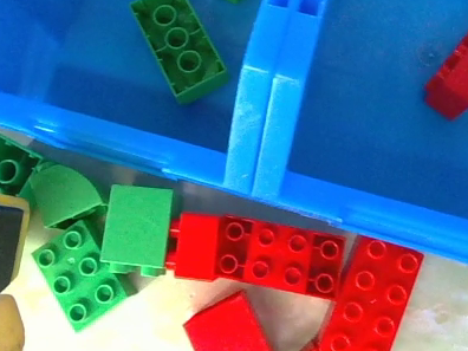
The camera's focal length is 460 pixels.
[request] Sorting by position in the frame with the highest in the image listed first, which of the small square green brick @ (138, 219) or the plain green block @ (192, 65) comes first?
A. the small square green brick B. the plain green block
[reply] B
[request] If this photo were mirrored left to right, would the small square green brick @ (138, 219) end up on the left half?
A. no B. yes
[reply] A
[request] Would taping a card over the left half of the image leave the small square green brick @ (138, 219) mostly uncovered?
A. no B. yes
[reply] A
